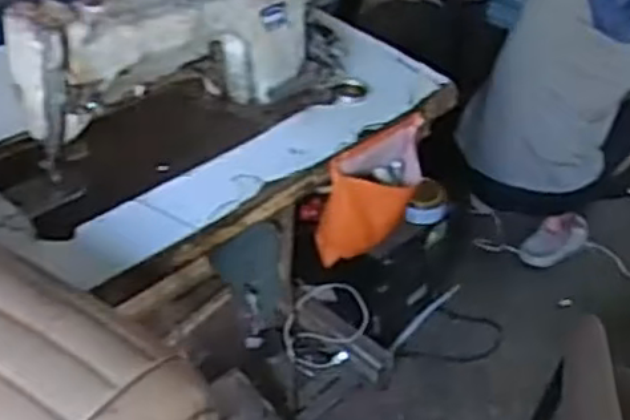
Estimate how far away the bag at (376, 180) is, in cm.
130.9
